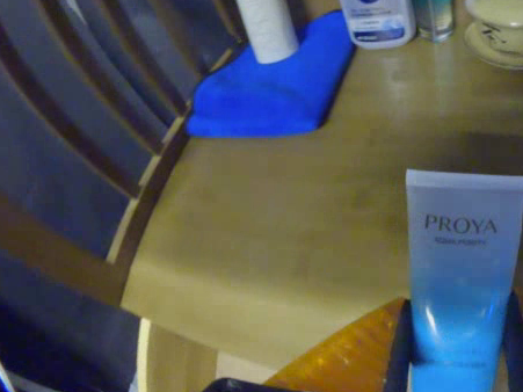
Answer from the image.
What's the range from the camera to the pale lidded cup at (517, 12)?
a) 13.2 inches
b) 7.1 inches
b
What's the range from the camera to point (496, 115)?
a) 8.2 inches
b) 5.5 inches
a
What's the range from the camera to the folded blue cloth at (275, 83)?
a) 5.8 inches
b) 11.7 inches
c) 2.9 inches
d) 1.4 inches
b
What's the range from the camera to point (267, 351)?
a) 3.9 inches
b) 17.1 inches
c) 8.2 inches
c
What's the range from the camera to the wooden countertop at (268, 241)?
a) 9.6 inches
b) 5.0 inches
a
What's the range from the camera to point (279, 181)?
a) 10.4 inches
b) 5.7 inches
a
